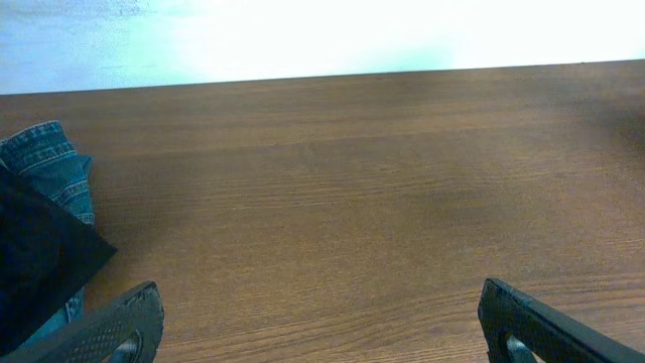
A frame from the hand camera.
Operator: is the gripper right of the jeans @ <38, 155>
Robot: Yep
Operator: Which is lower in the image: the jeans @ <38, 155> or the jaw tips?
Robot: The jaw tips
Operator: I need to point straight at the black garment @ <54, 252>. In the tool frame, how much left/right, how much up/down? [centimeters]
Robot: Left 22 centimeters; down 10 centimeters
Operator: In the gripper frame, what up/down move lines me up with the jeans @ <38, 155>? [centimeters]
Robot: Down 6 centimeters
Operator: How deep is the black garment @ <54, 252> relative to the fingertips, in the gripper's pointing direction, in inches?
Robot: 6 inches
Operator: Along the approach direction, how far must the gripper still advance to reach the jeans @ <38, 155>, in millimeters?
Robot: 261 millimeters
